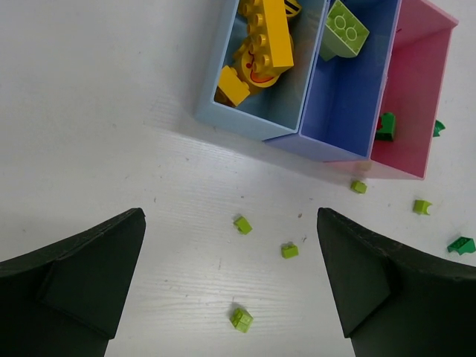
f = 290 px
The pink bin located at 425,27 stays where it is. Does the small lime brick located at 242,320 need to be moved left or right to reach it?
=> Right
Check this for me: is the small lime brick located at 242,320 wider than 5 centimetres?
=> No
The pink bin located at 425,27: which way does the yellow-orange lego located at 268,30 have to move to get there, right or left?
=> Right
